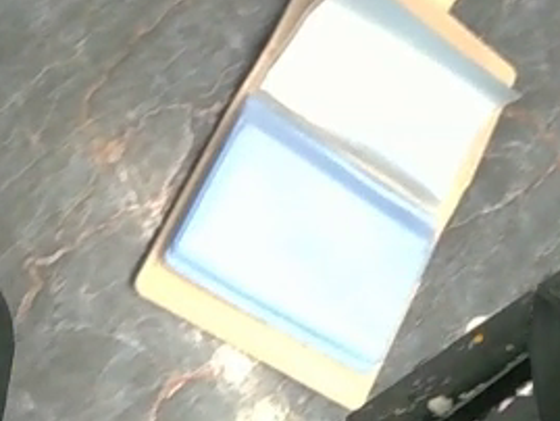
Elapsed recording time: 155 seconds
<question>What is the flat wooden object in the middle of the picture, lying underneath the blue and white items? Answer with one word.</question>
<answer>Board</answer>
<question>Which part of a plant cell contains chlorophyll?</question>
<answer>The chloroplast</answer>
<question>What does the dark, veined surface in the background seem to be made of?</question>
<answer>It seems to be made of marble or a marble-look material.</answer>
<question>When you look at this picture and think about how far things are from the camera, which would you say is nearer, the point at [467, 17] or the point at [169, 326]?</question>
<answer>It looks like the point at [169, 326] is nearer.</answer>
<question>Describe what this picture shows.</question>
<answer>An open, pale blue and white booklet-like holder with clear plastic parts lies on a light wooden board on a dark grey veined surface, with black gripper parts at the edges.</answer>
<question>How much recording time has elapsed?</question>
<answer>155 seconds</answer>
